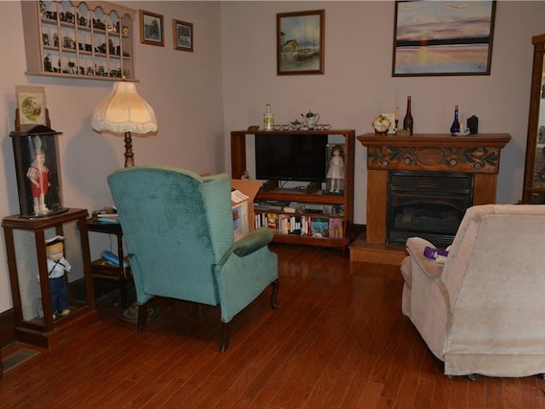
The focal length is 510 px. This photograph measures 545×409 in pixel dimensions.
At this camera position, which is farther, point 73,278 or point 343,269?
point 343,269

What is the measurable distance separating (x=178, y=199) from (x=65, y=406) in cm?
117

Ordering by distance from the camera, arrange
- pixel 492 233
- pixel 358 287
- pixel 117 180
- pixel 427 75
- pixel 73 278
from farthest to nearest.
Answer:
pixel 427 75 → pixel 358 287 → pixel 73 278 → pixel 117 180 → pixel 492 233

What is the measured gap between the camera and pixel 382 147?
4651 mm

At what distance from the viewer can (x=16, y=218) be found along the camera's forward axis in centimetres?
304

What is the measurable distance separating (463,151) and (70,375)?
11.5 feet

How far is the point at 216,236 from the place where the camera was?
2.85 meters

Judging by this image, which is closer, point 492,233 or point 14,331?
point 492,233

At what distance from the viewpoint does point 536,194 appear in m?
4.36

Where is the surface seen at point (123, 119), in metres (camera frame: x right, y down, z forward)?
(-0.97, -0.55, 3.29)

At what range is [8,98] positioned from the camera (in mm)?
3076

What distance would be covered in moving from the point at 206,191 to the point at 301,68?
3.01 meters

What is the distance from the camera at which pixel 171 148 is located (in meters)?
4.78

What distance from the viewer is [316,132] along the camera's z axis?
16.3 feet

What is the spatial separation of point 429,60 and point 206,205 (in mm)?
3121

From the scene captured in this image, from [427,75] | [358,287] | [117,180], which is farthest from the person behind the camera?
[427,75]

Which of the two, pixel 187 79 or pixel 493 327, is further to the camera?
pixel 187 79

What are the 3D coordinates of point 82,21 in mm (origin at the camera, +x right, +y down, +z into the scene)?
(-1337, -1290, 3566)

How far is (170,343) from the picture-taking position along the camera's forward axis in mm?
3142

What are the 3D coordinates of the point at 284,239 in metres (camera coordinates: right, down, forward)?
(0.12, 0.36, 5.20)

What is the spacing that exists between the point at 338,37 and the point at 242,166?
1664 millimetres

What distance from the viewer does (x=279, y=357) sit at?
9.68ft

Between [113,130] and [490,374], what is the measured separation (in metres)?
2.64
